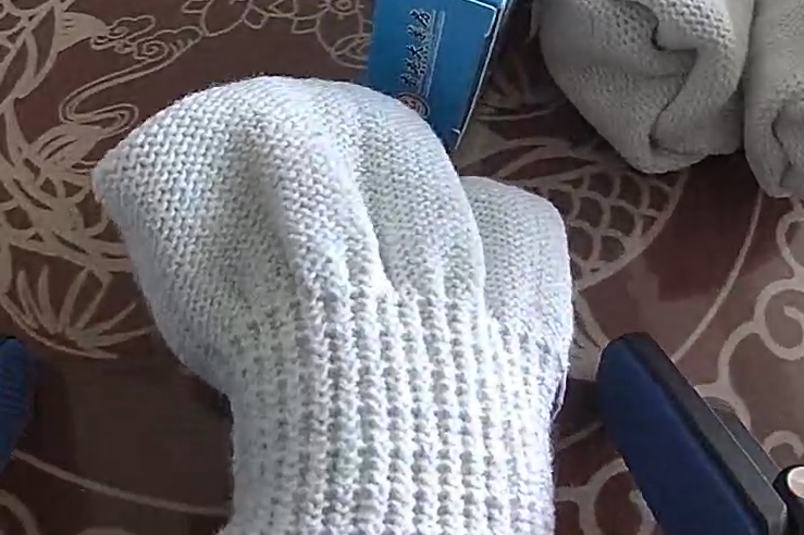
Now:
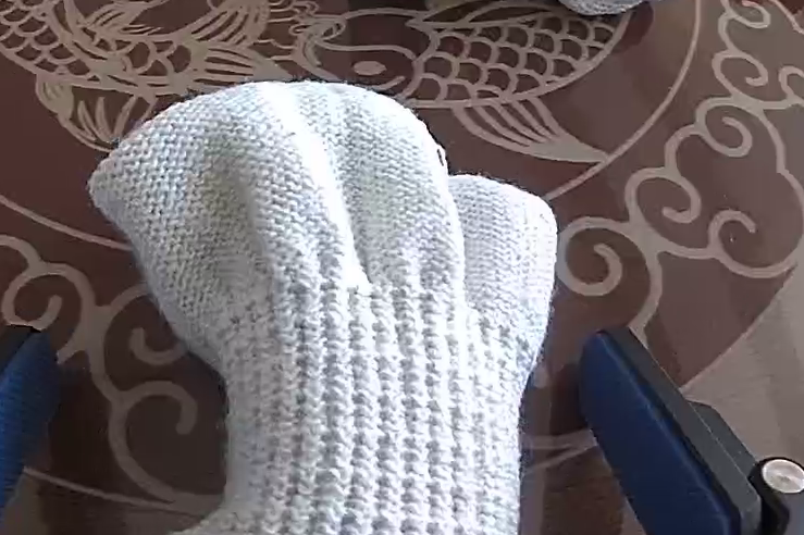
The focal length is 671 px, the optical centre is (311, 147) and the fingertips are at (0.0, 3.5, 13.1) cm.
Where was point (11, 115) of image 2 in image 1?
out of view
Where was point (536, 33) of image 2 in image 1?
[582, 197]
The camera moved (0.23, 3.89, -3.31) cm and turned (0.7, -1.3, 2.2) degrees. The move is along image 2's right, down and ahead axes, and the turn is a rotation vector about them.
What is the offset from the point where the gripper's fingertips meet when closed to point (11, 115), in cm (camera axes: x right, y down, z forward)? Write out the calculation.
In image 1: out of view, so can't triangulate
Depth ≈ 15.5 cm
Right of the camera ≈ -7.5 cm
Down from the camera ≈ -0.8 cm
From the fingertips = (right, down, depth) - fingertips = (-7.5, -0.8, 15.5) - (0.0, 3.5, 13.1) = (-7.5, -4.3, 2.4) cm
Between the fingers? no
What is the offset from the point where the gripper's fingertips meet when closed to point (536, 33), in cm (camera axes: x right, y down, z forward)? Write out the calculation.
In image 1: (582, 197)
Lens distortion: large, but it has little effect on this depth
Corrected for the turn = (582, 197) rotated by (-0.7, 1.3, -2.2) degrees = (602, 195)
Disparity in y = 195 - 33 = 162 px
Pixels from centre = 195 - 147 = 48 px
Depth = (focal length · move down - pixels from centre · move ahead) / disparity = (671 · 3.89 - 48 · (-3.31)) / 162 = (2610.19 - (-158.88)) / 162 = 2769.07 / 162 = 17.1 cm
Right of the camera ≈ 6.1 cm
Down from the camera ≈ -3.1 cm
From the fingertips = (right, down, depth) - fingertips = (6.1, -3.1, 17.1) - (0.0, 3.5, 13.1) = (6.1, -6.6, 4.0) cm
Between the fingers? no
